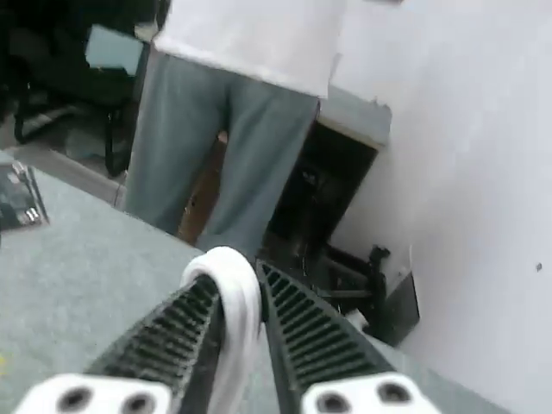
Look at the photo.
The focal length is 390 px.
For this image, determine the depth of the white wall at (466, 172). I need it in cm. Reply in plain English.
Its depth is about 136 cm.
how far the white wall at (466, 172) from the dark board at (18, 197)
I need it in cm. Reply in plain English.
Estimated: 131 cm.
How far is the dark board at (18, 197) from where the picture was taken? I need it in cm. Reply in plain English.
57 cm or so.
